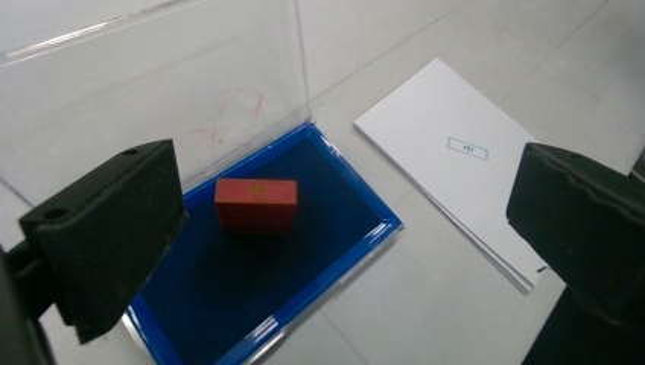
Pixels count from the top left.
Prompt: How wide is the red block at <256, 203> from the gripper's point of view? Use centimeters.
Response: About 3.4 cm

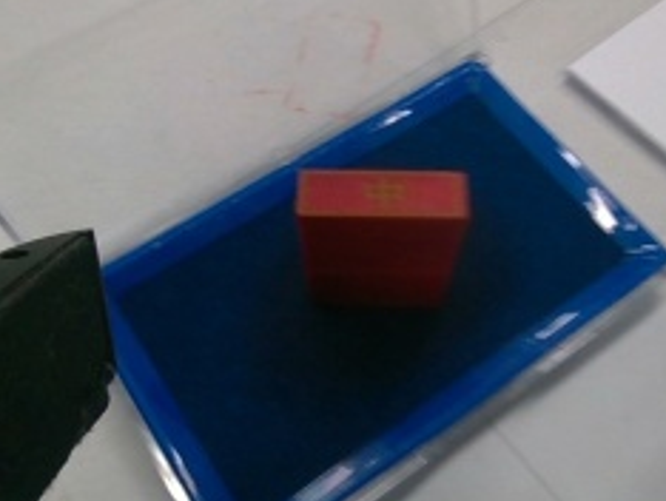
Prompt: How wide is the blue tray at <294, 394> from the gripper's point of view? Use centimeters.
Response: About 8.1 cm

